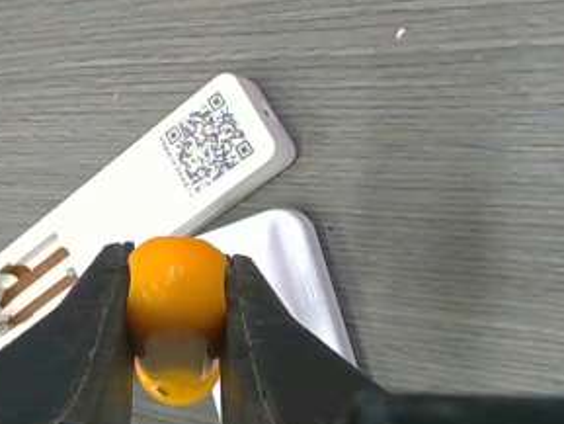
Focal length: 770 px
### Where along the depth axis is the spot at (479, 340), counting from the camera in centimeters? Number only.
24.0

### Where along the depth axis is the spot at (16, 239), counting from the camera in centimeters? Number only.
31.4

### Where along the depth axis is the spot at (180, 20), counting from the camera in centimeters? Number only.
28.4

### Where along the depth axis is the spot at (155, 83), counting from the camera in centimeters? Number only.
28.8

